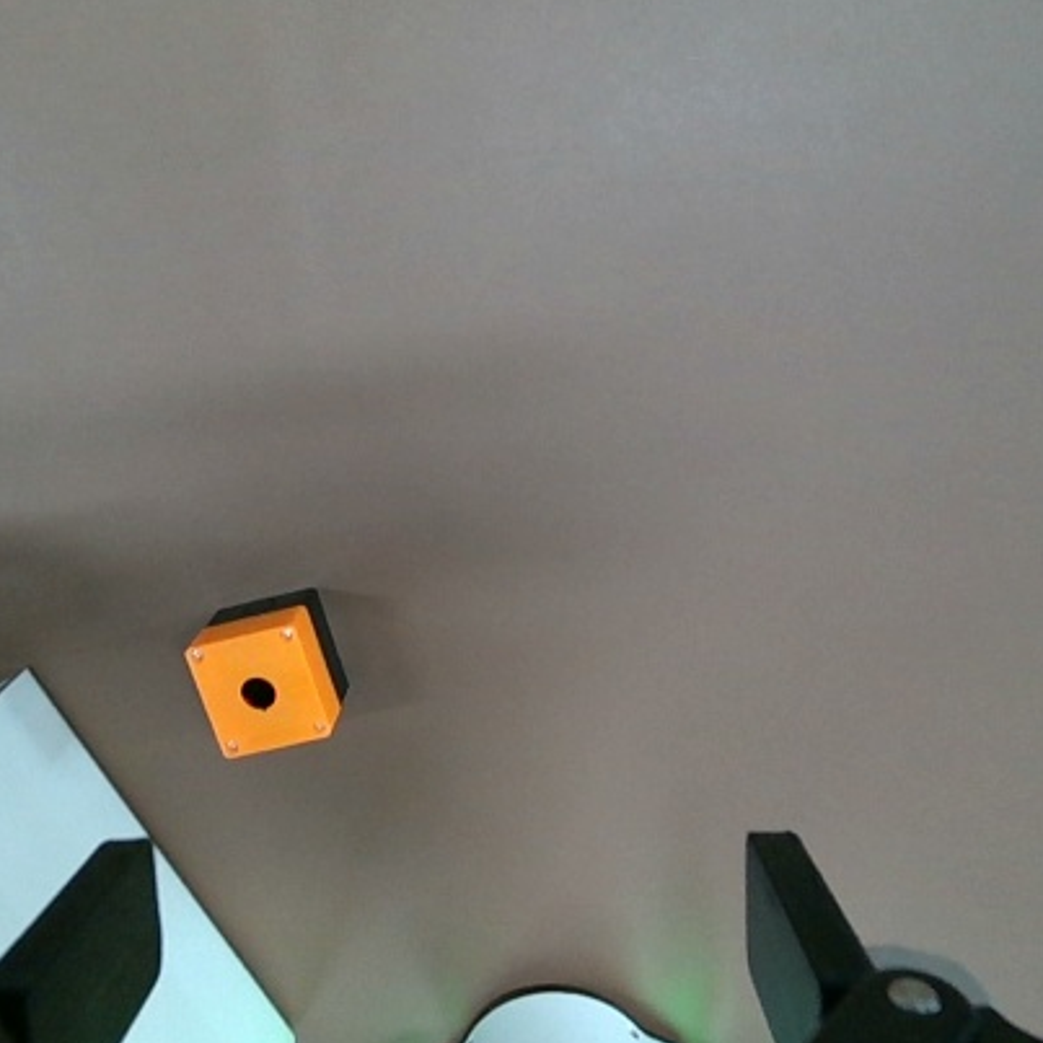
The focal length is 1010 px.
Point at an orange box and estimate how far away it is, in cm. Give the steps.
Position in the image: (267, 674)
Opposite edges: (249, 603), (285, 746)
Size in the image = √((285 − 249)² + (746 − 603)²) = 147 px
Physical size ≈ 9.5 cm
Distance from the camera = focal length × physical size ÷ size in the image = 1010 × 9.5 ÷ 147 = 65.3 cm
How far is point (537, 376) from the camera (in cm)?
61.7
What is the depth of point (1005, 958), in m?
0.72
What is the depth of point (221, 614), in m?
0.66
